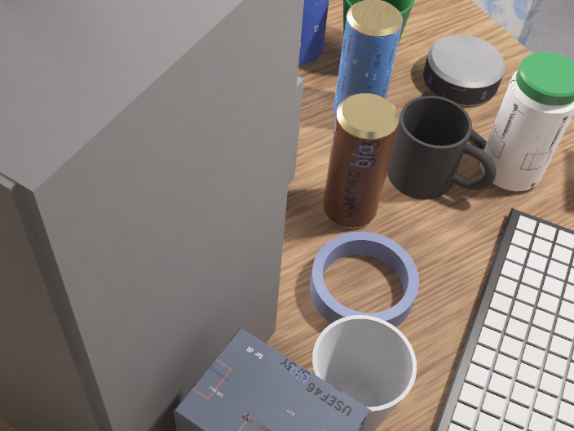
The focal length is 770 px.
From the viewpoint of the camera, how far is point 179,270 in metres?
0.41

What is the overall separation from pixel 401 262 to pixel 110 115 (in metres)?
0.45

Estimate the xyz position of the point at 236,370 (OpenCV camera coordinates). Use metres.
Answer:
(-0.031, 0.095, 0.473)

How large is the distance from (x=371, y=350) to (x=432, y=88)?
355mm

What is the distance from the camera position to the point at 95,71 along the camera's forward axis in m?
0.30

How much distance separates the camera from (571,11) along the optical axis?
87.25 inches

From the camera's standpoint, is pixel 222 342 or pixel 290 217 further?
pixel 290 217

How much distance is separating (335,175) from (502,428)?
25.3 cm

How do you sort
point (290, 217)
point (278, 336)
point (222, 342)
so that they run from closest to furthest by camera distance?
point (222, 342) < point (278, 336) < point (290, 217)

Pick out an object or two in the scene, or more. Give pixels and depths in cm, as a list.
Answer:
- mug (430, 162): 72.3 cm
- can (368, 50): 72.8 cm
- cup (366, 363): 62.6 cm
- jar (533, 118): 69.4 cm

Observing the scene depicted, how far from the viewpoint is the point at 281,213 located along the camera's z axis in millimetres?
526

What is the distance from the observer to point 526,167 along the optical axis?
743 millimetres

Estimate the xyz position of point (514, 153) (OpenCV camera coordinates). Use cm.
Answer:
(21.5, -5.9, 73.3)

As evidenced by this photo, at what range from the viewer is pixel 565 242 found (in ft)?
2.37

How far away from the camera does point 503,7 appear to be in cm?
181.0

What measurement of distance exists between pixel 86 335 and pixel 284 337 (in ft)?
1.08

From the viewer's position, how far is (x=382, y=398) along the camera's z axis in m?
0.63
